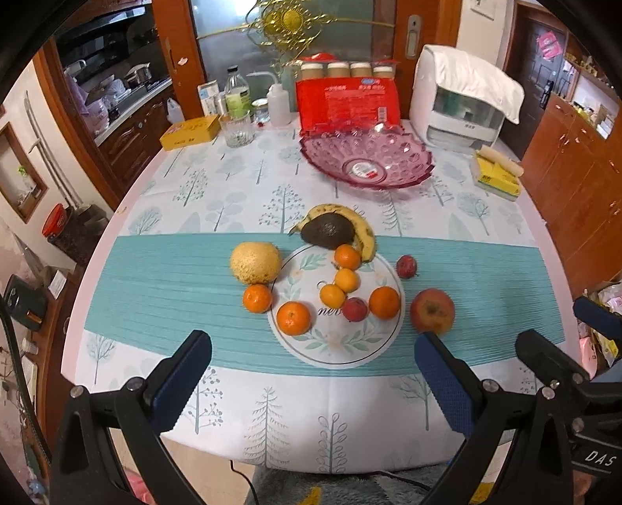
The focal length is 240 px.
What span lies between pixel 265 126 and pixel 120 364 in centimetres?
70.2

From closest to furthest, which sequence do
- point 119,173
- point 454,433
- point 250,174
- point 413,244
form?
1. point 454,433
2. point 413,244
3. point 250,174
4. point 119,173

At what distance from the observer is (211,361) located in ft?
0.971

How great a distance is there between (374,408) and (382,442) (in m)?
0.052

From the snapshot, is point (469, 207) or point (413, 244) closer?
point (413, 244)

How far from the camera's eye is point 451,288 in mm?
346

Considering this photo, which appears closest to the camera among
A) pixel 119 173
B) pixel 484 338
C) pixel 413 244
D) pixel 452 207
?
pixel 484 338

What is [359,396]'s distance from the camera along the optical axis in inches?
10.52

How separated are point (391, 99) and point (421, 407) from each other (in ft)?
2.259

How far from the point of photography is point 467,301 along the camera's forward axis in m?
0.330

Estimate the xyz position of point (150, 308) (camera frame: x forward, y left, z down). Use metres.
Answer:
(0.340, 0.276, 0.092)

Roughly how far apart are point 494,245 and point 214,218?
56.8 centimetres

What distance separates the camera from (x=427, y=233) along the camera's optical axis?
409 mm

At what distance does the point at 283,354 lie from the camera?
0.993 ft

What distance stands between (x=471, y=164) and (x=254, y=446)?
76.8cm

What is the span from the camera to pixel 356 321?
1.008 feet

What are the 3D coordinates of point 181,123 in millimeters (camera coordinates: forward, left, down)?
(635, 427, -436)

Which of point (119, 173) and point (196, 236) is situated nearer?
point (196, 236)

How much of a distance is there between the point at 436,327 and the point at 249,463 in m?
0.302

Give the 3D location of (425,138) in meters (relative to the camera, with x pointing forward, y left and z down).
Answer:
(0.559, -0.313, -0.319)

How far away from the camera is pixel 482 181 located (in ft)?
1.540

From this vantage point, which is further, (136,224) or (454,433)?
(136,224)

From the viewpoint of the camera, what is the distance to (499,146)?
71.5cm
